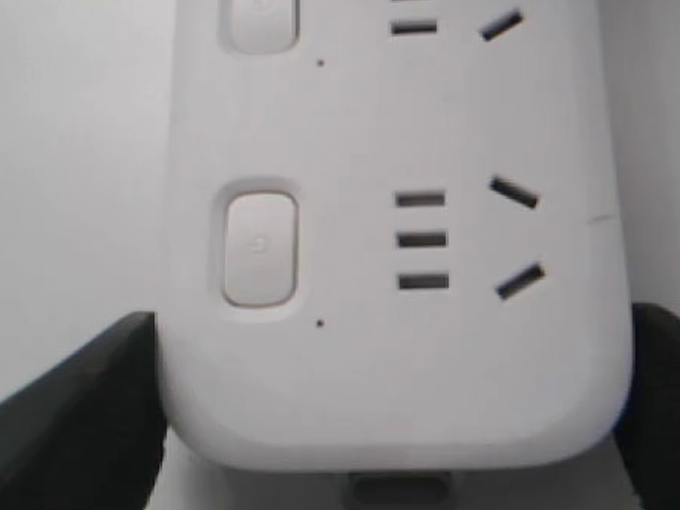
Operator: how far past the point at (524, 425) is the point at (120, 85), depth-wise
Round it.
Robot: 0.05 metres
Operator: distance from camera to the point at (114, 386)? Round it.
Robot: 0.10 metres
Operator: When you look at this photo, can you tell me which of the two, the point at (323, 198) or the point at (95, 83), is positioned farther away from the camera that took it?
Robot: the point at (95, 83)
Operator: Q: distance between the point at (114, 386) and the point at (95, 83)? Round it.
Robot: 0.08 metres
Operator: how far away is the point at (52, 507) from the camera in this shot
Round it.
Robot: 0.09 metres
